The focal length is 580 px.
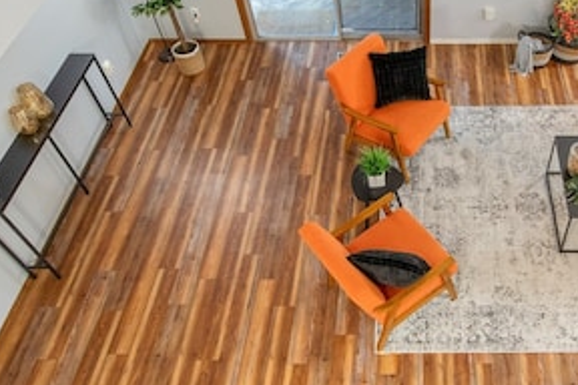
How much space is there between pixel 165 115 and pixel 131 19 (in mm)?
1115

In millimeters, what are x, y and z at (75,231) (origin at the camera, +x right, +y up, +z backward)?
(-1552, -269, -4758)

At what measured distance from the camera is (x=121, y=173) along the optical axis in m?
5.09

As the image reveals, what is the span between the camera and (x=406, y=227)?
12.3 ft

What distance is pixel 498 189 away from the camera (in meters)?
4.31

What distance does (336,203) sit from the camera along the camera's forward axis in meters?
4.51

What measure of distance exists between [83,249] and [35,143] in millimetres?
862

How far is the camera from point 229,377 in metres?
3.82

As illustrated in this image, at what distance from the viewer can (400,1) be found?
5.43m

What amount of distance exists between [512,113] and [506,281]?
5.60ft

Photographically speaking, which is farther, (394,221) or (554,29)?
(554,29)

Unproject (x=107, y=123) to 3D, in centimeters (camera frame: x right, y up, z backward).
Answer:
(-154, 63, -541)

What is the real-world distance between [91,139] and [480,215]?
10.8 ft

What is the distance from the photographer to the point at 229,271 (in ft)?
14.1

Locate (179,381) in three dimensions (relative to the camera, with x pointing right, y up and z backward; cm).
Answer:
(-63, -116, -387)

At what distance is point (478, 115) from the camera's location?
15.9ft

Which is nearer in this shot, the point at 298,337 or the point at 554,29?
the point at 298,337

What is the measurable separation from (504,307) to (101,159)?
349 centimetres

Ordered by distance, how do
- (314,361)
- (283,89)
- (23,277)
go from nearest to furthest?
1. (314,361)
2. (23,277)
3. (283,89)

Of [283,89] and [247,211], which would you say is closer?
[247,211]

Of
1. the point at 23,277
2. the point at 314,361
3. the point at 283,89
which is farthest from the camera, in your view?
the point at 283,89

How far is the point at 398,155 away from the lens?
4334mm

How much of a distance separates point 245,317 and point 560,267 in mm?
2191
